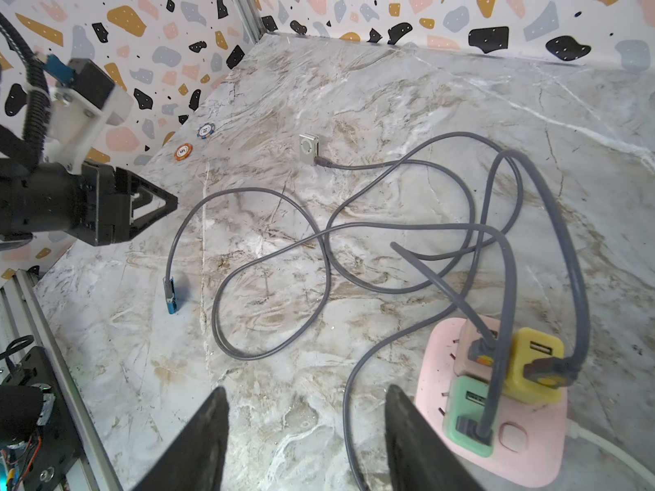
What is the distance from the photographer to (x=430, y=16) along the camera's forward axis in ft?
1.528

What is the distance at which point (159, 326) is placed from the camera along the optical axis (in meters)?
0.364

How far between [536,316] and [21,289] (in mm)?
790

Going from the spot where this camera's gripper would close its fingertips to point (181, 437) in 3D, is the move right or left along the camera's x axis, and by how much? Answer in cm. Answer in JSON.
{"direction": "left", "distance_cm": 3.1}

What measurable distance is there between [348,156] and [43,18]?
1.767ft

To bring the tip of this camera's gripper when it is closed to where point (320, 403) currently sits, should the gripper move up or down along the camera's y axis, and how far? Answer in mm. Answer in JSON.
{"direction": "down", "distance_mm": 97}

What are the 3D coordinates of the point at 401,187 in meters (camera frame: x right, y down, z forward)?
(0.095, -0.071, 0.367)

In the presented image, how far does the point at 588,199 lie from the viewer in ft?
1.005

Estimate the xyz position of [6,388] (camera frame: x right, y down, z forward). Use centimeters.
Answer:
(-40.0, 16.6, 31.2)

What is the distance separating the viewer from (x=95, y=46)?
468 millimetres

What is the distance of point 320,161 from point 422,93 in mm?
187

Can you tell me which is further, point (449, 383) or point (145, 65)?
point (145, 65)

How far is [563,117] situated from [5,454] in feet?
2.594

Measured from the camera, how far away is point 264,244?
1.247 ft

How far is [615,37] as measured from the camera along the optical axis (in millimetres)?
372

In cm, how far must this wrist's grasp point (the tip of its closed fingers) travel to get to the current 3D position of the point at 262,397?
23.2

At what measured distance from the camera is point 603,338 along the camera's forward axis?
0.253 metres

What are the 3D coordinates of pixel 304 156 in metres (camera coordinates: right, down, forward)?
(-0.038, -0.129, 0.424)

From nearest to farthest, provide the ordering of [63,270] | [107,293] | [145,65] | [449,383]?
[449,383] < [107,293] < [63,270] < [145,65]

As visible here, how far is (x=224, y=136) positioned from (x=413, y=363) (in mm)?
479

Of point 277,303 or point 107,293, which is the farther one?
point 107,293

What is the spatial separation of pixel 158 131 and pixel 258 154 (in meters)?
0.324

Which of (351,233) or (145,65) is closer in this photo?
(351,233)

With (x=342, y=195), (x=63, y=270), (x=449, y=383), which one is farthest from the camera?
(x=63, y=270)

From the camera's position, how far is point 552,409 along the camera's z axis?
0.216 meters

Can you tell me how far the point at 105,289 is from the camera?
0.420 m

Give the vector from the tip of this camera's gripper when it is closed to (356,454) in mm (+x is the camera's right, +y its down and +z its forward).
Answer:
(32, 126, 158)
